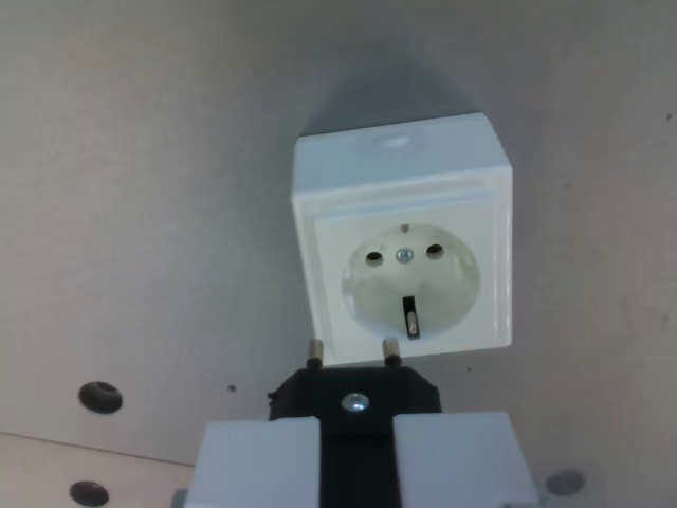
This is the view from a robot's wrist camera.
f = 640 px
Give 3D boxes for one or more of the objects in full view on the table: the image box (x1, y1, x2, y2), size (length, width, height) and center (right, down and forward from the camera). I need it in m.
- white power socket: [292, 113, 512, 364], [0.060, 0.060, 0.050], [0.020, -0.007, 0.206] m

